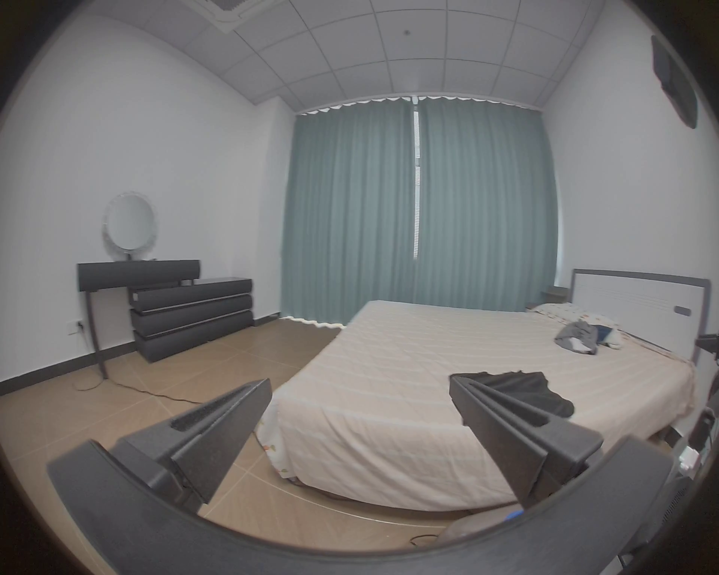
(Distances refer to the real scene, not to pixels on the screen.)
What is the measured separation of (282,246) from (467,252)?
7.054ft

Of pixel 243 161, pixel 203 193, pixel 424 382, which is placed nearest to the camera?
pixel 424 382

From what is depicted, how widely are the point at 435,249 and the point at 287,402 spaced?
1875 millimetres

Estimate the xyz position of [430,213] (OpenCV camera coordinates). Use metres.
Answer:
(0.744, -0.759, 1.855)

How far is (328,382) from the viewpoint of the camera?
0.496 meters

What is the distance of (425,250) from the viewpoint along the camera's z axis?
6.286 feet

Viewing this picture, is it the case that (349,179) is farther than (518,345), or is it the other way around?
(349,179)

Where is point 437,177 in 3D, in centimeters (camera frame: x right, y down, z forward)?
(82.9, -115.5, 178.4)

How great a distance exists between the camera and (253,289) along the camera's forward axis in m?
2.018

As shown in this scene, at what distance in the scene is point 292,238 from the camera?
230.2cm

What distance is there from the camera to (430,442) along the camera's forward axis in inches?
12.68

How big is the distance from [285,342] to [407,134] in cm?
256.9

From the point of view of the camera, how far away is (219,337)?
1.600 meters

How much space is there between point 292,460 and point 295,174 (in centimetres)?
272.2

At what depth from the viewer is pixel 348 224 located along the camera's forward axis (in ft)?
6.904

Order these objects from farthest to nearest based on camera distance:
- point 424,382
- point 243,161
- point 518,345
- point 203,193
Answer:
1. point 243,161
2. point 203,193
3. point 518,345
4. point 424,382

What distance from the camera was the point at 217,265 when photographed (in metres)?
1.878

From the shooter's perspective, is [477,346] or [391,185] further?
[391,185]

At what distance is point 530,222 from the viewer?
5.111ft

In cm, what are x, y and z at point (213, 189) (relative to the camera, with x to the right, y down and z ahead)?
(-156.1, -106.1, 165.9)

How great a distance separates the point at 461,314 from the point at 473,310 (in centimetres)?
23.1

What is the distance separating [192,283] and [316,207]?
5.071 ft
